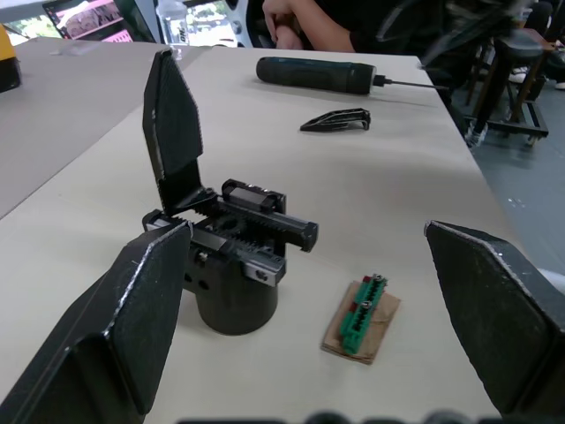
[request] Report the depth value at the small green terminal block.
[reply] 18 centimeters.
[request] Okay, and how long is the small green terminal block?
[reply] 5 centimeters.
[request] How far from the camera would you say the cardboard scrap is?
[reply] 21 centimeters.
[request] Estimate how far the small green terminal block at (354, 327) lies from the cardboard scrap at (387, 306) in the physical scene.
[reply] 3 centimeters.
